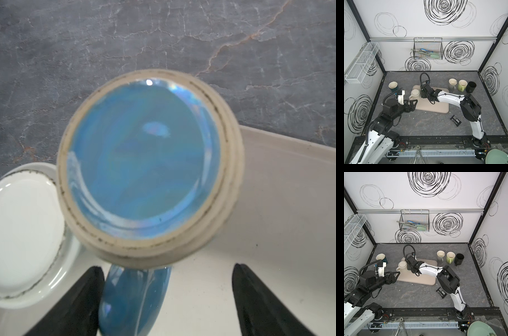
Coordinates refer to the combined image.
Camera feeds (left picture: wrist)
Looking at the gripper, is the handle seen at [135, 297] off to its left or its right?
Left
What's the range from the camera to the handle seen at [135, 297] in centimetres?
~7.6 centimetres
